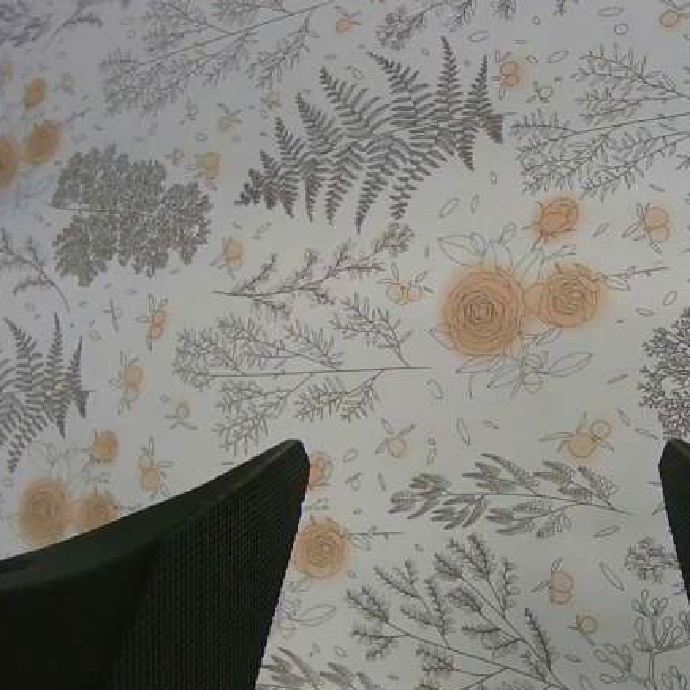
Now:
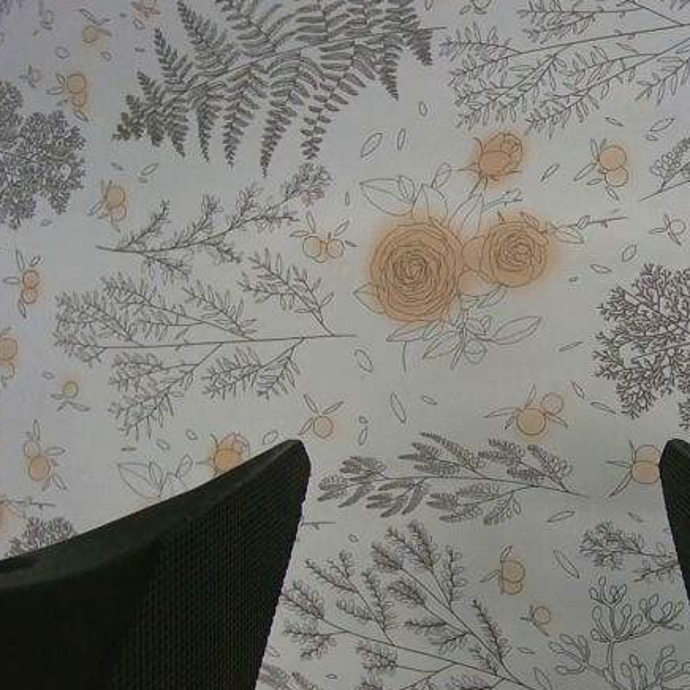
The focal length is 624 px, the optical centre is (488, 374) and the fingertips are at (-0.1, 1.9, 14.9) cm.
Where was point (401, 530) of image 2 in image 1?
[461, 541]
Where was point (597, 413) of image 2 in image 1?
[641, 439]
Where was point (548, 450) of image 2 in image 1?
[596, 471]
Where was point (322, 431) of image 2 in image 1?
[395, 450]
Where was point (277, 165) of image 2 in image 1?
[369, 224]
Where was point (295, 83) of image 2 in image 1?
[387, 158]
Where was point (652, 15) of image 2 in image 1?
out of view
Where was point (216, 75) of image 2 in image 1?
[323, 152]
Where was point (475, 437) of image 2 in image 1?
[531, 458]
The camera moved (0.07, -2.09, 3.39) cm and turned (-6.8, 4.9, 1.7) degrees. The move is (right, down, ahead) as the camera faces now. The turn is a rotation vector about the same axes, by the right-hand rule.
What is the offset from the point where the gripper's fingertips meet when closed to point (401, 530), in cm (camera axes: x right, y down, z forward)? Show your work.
In image 1: (461, 541)
Lens distortion: small
With the camera's turn undone = (461, 541) rotated by (6.8, -4.9, -1.7) degrees = (412, 466)
Parallax in y = 466 − 530 = -64 px
Pixels from centre = 466 − 374 = 92 px
Depth = (focal length × move down − pixels from centre × move ahead) ÷ parallax = (624 × (-2.09) − 92 × 3.39) ÷ (-64) = (-1304.16 − 311.88) ÷ (-64) = -1616.04 ÷ (-64) = 25.3 cm
Right of the camera = (x − centre x) × depth ÷ focal length = (401 − 488) × 25.3 ÷ 624 = -3.5 cm
Down from the camera = (y − centre y) × depth ÷ focal length = (530 − 374) × 25.3 ÷ 624 = 6.3 cm
From the fingertips = (right, down, depth) − fingertips = (-3.5, 6.3, 25.3) − (-0.1, 1.9, 14.9) = (-3.4, 4.4, 10.4) cm
Would the fingertips close on that exact spot? no
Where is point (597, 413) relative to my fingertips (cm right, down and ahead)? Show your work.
In image 1: (641, 439)
Lens distortion: small
With the camera's turn undone = (641, 439) rotated by (6.8, -4.9, -1.7) degrees = (586, 361)
Parallax in y = 361 − 413 = -52 px
Pixels from centre = 361 − 374 = -13 px
Depth = (focal length × move down − pixels from centre × move ahead) ÷ parallax = (624 × (-2.09) − (-13) × 3.39) ÷ (-52) = (-1304.16 − (-44.07)) ÷ (-52) = -1260.09 ÷ (-52) = 24.2 cm
Right of the camera = (x − centre x) × depth ÷ focal length = (597 − 488) × 24.2 ÷ 624 = 4.2 cm
Down from the camera = (y − centre y) × depth ÷ focal length = (413 − 374) × 24.2 ÷ 624 = 1.5 cm
From the fingertips = (right, down, depth) − fingertips = (4.2, 1.5, 24.2) − (-0.1, 1.9, 14.9) = (4.3, -0.4, 9.3) cm
Would the fingertips close on that exact spot? no
